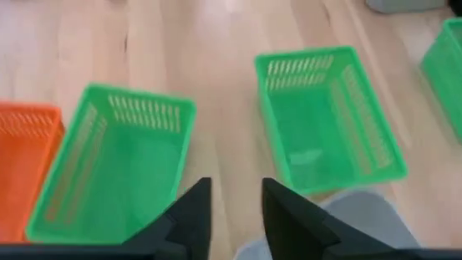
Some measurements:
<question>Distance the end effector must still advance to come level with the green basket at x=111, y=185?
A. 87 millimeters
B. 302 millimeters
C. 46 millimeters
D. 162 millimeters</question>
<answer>D. 162 millimeters</answer>
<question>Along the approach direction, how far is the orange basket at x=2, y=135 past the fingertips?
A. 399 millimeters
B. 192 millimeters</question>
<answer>B. 192 millimeters</answer>
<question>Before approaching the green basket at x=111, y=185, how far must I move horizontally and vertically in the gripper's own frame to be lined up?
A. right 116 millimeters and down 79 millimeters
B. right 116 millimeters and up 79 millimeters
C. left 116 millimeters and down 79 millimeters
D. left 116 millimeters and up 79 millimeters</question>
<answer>C. left 116 millimeters and down 79 millimeters</answer>
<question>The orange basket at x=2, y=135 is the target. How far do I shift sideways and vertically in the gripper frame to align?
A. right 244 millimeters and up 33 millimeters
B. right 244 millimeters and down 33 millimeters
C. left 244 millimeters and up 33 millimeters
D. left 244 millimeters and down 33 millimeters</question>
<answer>D. left 244 millimeters and down 33 millimeters</answer>
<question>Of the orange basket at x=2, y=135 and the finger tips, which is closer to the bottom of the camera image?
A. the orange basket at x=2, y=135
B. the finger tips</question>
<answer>B. the finger tips</answer>
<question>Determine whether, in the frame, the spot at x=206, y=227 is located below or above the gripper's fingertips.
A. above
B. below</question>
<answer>B. below</answer>
